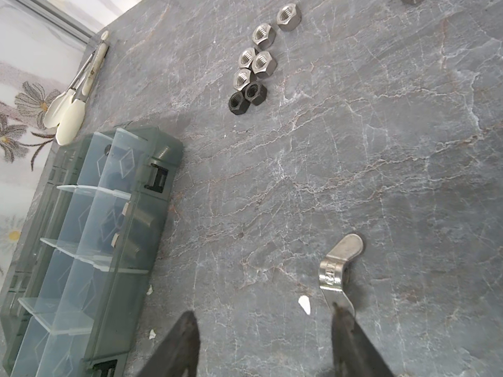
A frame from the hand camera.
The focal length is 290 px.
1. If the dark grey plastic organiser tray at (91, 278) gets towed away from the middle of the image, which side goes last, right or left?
Right.
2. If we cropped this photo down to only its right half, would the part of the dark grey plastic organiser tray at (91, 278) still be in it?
No.
